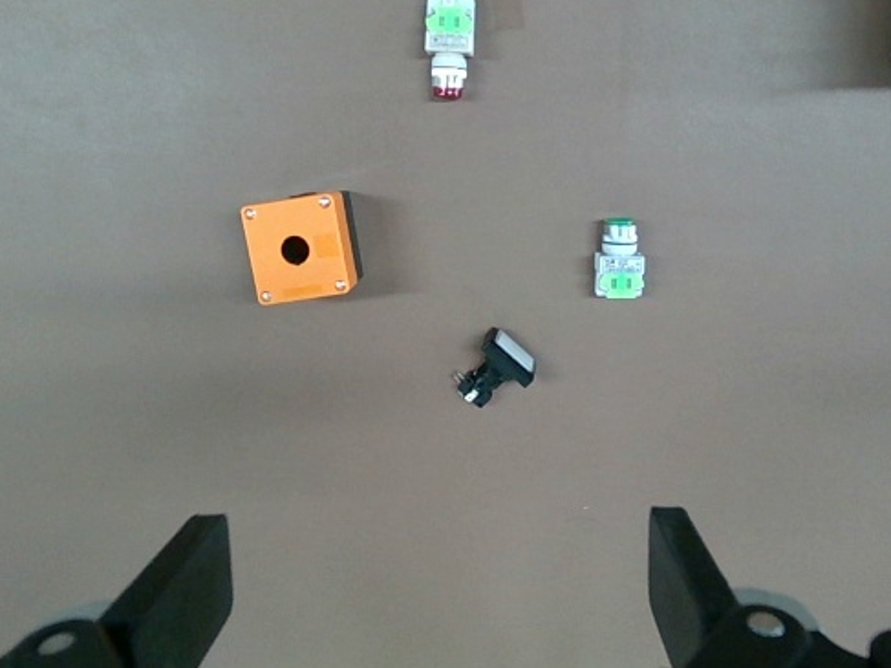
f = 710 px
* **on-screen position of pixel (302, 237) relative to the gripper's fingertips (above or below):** Above.
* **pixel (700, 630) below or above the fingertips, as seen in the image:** Below.
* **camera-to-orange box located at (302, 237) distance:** 20.9 inches.
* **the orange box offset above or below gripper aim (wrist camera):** Up: 1.8 inches.
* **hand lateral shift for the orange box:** Left: 5.1 inches.
